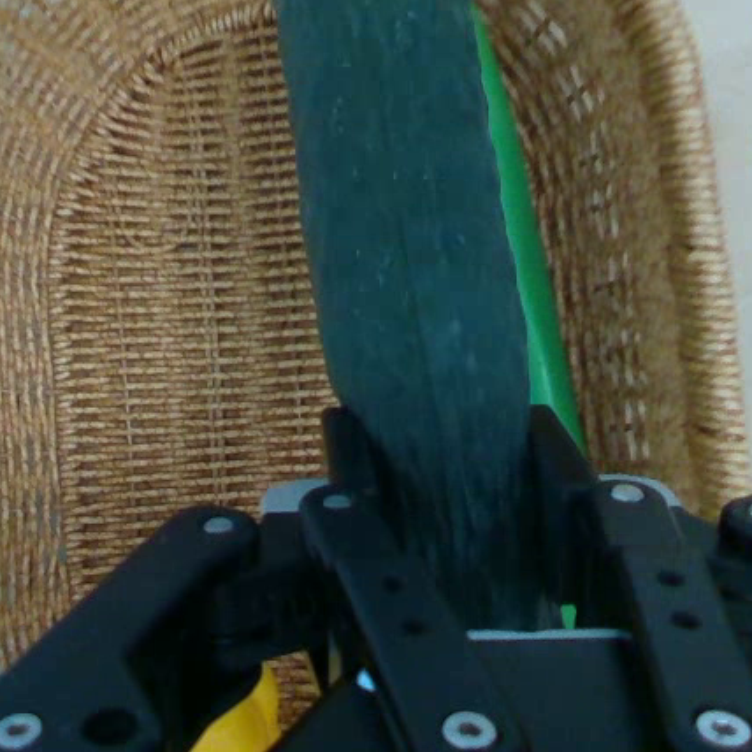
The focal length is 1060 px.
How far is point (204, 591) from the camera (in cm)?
13.5
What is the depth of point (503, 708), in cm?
9.7
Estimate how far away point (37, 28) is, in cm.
34.0
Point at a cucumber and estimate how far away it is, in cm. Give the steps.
Position in the image: (406, 243)
Edge pixels: (313, 289), (512, 256)
Apparent span = √((512 - 313)² + (289 - 256)²) = 202 px
Actual span ≈ 3.5 cm
Depth = focal length × actual span / apparent span = 1060 × 3.5 / 202 = 18.4 cm
